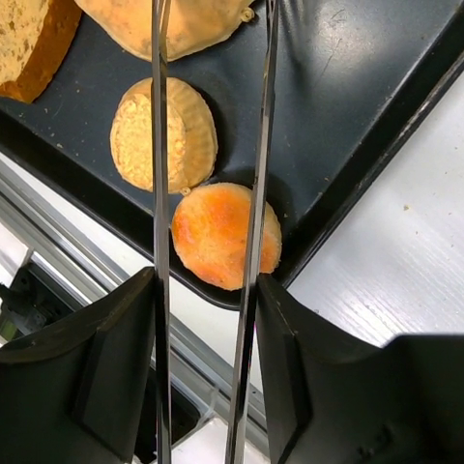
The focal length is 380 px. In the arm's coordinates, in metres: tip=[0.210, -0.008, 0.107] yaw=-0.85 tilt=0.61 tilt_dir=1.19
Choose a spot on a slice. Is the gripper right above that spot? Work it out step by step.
Slice: at (17, 39)
Spot straight below the gripper: (247, 226)
Offset right in the picture ≈ -0.149 m
Offset up in the picture ≈ 0.102 m
Picture right, in the arm's axes = (cos(yaw), sin(yaw)) = (cos(-0.85), sin(-0.85)) = (0.660, -0.751)
Picture up, in the arm's axes = (-sin(yaw), cos(yaw)) = (0.751, 0.660)
Move = offset right · picture right + offset up · picture up = -0.149 · (0.660, -0.751) + 0.102 · (0.751, 0.660) = (-0.022, 0.179) m
New position = tip + move = (0.210, -0.008) + (-0.022, 0.179) = (0.188, 0.171) m
Distance to move = √((-0.022)² + 0.179²) = 0.180 m
Lined up (within 0.02 m)? 0.180 ≥ 0.02, so no
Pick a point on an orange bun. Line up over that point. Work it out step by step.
Orange bun: at (211, 219)
Spot straight below the gripper: (247, 226)
Offset right in the picture ≈ -0.021 m
Offset up in the picture ≈ 0.002 m
Picture right, in the arm's axes = (cos(yaw), sin(yaw)) = (cos(-0.85), sin(-0.85)) = (0.660, -0.751)
Picture up, in the arm's axes = (-sin(yaw), cos(yaw)) = (0.751, 0.660)
Move = offset right · picture right + offset up · picture up = -0.021 · (0.660, -0.751) + 0.002 · (0.751, 0.660) = (-0.012, 0.017) m
New position = tip + move = (0.210, -0.008) + (-0.012, 0.017) = (0.198, 0.009) m
Distance to move = √((-0.012)² + 0.017²) = 0.021 m
Lined up to begin with (within 0.02 m)? 0.021 ≥ 0.02, so no
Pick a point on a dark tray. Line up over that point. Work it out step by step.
Dark tray: at (367, 67)
Spot straight below the gripper: (247, 226)
Offset right in the picture ≈ 0.054 m
Offset up in the picture ≈ 0.083 m
Picture right, in the arm's axes = (cos(yaw), sin(yaw)) = (cos(-0.85), sin(-0.85)) = (0.660, -0.751)
Picture up, in the arm's axes = (-sin(yaw), cos(yaw)) = (0.751, 0.660)
Move = offset right · picture right + offset up · picture up = 0.054 · (0.660, -0.751) + 0.083 · (0.751, 0.660) = (0.098, 0.014) m
New position = tip + move = (0.210, -0.008) + (0.098, 0.014) = (0.308, 0.006) m
Distance to move = √(0.098² + 0.014²) = 0.099 m
Lined up to begin with (within 0.02 m)? 0.099 ≥ 0.02, so no
